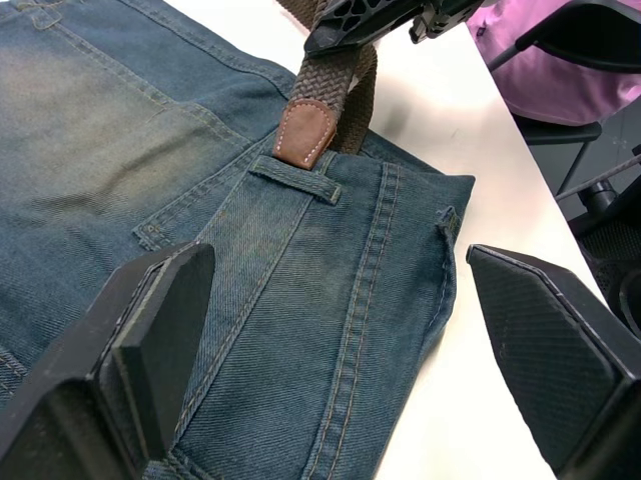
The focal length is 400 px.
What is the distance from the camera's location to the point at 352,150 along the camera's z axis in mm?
274

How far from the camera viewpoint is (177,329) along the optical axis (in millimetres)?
75

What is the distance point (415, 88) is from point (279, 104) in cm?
13.9

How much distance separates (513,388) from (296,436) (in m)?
0.116

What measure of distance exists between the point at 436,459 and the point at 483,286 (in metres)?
0.126

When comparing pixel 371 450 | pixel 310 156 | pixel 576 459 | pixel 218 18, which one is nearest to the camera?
pixel 576 459

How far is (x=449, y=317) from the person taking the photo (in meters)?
0.218

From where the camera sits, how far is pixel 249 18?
390 millimetres

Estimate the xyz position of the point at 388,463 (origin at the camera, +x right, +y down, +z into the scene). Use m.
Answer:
(0.031, 0.104, 0.180)

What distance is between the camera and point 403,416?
7.59 inches

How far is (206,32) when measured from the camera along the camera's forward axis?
34.5 centimetres

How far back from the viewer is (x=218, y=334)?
0.188 m

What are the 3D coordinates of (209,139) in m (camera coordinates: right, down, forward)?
(-0.077, -0.069, 0.271)

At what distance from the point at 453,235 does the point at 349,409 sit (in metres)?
0.130

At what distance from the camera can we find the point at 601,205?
28.77 inches

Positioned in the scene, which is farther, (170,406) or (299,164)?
(299,164)

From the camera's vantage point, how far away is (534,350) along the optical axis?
0.076 meters

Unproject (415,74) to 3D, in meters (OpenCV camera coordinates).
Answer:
(0.091, -0.159, 0.379)

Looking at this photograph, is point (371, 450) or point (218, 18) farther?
point (218, 18)

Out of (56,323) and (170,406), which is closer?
(170,406)

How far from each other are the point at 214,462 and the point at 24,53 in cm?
32.3

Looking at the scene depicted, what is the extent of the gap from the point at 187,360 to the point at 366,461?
128 mm

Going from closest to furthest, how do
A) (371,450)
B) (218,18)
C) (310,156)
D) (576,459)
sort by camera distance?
(576,459) < (371,450) < (310,156) < (218,18)
